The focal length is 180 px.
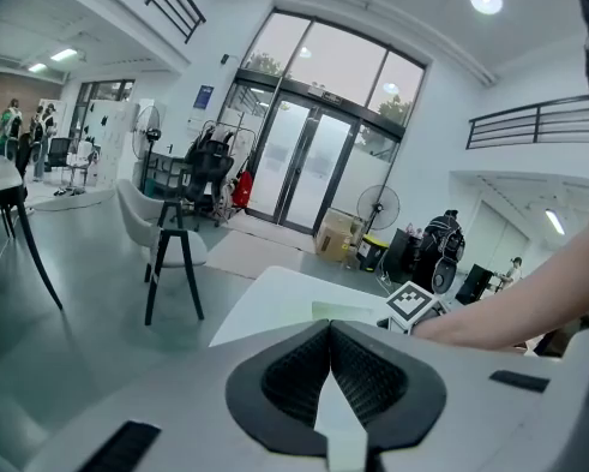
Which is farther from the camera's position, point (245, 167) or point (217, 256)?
point (245, 167)

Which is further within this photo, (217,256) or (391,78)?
(391,78)

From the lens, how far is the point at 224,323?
308mm

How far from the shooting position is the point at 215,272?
1.668m

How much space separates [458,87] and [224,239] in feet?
18.267

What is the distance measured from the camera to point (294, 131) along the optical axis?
318.0 centimetres

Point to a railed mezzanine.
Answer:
(538, 123)

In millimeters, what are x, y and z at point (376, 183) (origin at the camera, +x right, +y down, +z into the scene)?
(1617, -1078, 3305)

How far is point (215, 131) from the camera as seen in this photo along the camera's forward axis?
279.9cm

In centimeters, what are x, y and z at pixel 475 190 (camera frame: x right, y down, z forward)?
(415.6, -109.0, 287.4)

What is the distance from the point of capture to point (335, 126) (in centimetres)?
308.9

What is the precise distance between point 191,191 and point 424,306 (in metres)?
2.531

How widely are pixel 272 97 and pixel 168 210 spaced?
2.710 metres

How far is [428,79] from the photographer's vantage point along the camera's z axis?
2.397m

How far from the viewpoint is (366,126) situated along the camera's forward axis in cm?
303.2

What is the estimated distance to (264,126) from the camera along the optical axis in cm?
317.8

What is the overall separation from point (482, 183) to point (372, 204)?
3084mm

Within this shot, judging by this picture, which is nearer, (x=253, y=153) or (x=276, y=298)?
(x=276, y=298)
